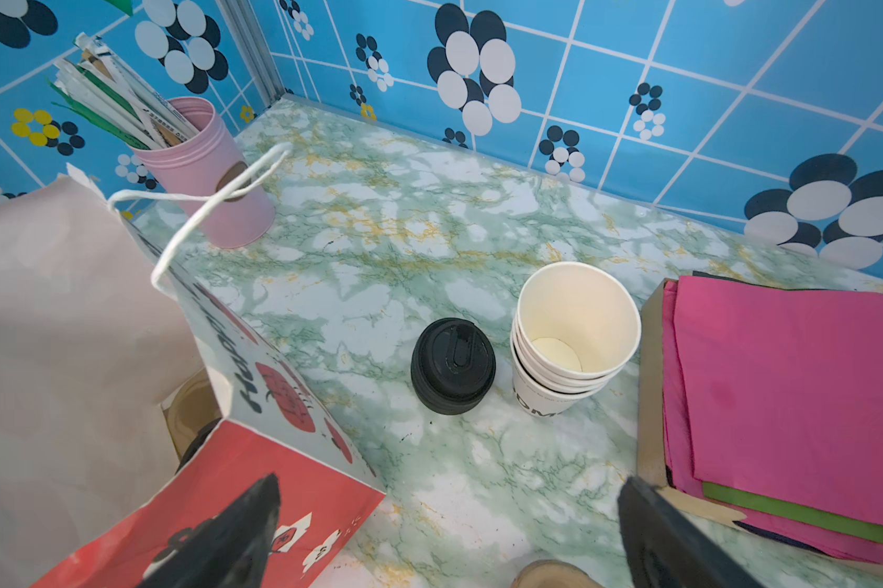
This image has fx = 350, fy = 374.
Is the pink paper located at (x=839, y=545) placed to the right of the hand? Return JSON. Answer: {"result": true}
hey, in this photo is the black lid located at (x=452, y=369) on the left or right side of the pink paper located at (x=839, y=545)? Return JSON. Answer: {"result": "left"}
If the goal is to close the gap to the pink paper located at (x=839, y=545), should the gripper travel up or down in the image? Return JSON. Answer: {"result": "down"}
